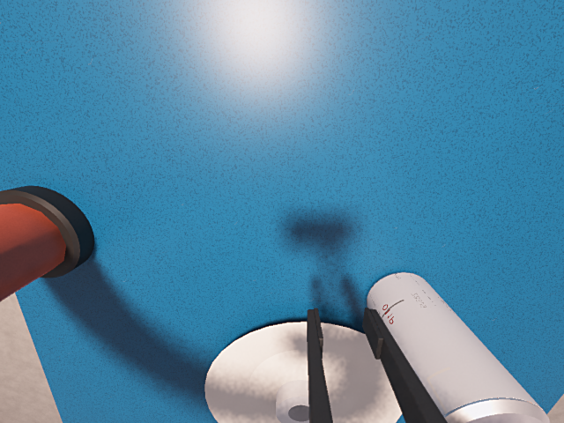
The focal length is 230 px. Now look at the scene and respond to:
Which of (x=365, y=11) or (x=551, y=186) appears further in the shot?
(x=551, y=186)

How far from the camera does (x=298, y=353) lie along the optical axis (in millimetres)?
270

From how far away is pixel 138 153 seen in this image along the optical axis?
0.198 meters

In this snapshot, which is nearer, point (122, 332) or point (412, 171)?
point (412, 171)

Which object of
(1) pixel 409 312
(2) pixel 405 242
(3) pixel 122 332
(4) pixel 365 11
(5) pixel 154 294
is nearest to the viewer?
(4) pixel 365 11

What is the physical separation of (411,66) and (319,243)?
0.532 feet

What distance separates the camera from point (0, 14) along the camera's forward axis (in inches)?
6.53

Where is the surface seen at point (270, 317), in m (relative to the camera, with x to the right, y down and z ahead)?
(-0.014, 0.121, 0.257)

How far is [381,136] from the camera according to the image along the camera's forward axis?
0.617 feet

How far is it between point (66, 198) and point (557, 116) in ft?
1.399

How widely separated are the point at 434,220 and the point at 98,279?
0.350 metres

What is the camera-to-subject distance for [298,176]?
0.201 m

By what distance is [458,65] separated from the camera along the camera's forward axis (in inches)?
6.68

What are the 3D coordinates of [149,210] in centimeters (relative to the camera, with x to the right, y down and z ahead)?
(-12.6, -0.1, 21.6)

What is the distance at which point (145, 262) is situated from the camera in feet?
0.774

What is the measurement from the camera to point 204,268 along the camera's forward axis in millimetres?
237

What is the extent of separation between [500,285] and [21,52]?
474 mm

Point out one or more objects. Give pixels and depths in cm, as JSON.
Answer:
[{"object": "can", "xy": [449, 355], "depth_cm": 14.7}, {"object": "plate", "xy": [284, 360], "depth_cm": 27.5}]
